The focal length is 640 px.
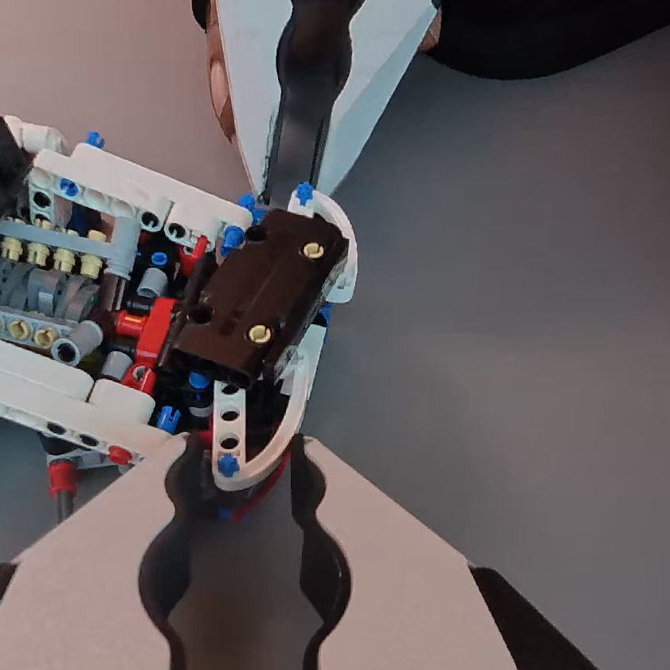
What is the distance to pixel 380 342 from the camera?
0.740ft

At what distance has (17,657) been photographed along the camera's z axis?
0.067 meters

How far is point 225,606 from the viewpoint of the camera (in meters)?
0.155

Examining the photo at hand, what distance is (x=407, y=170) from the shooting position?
28.7cm

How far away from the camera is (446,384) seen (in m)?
0.218
